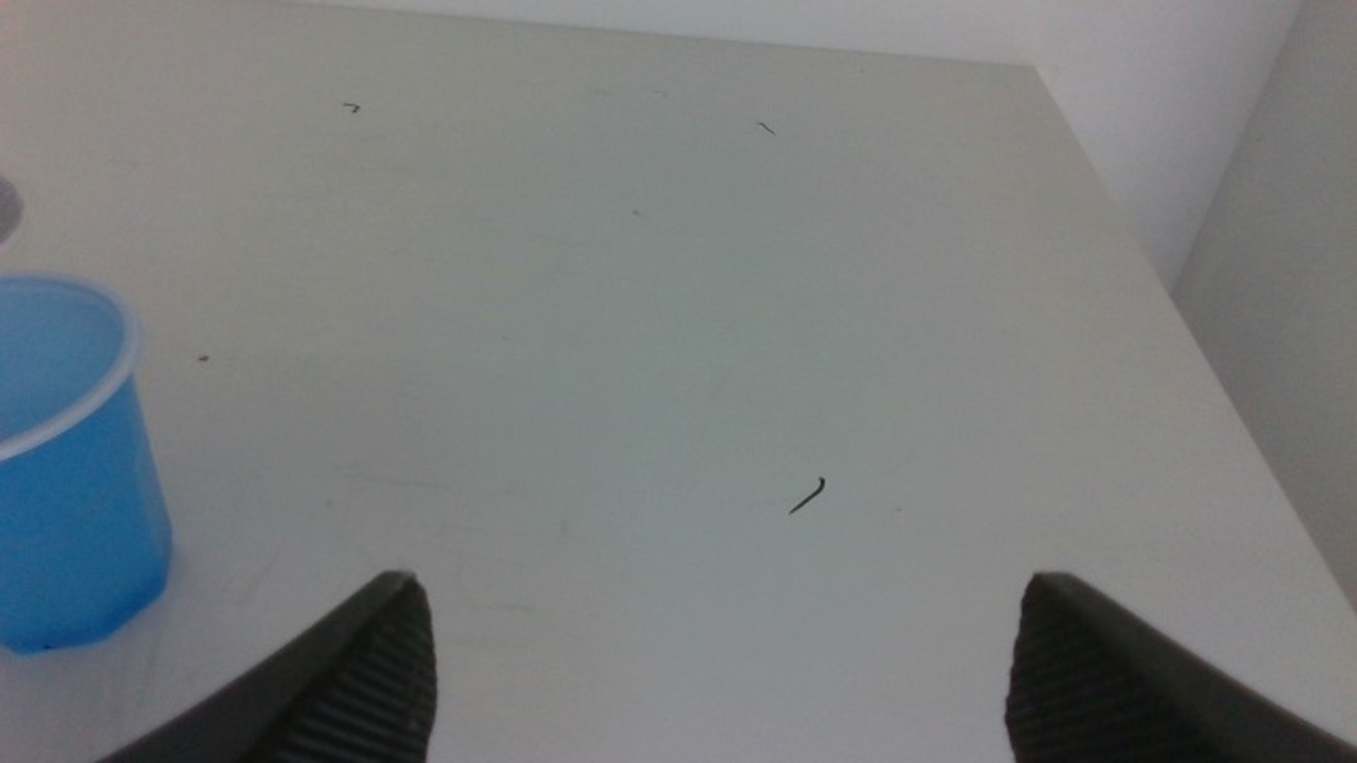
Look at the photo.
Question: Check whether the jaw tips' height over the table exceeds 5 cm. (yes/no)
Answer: yes

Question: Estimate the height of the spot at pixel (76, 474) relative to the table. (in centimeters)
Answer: around 5.2 cm

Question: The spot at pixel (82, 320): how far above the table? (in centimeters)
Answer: around 6.3 cm

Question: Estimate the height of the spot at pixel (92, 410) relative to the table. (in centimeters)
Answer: around 6.6 cm

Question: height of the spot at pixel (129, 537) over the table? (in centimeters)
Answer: around 2.2 cm

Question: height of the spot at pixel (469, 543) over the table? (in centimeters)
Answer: around 0.0 cm

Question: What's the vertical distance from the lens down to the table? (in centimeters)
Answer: around 22.3 cm

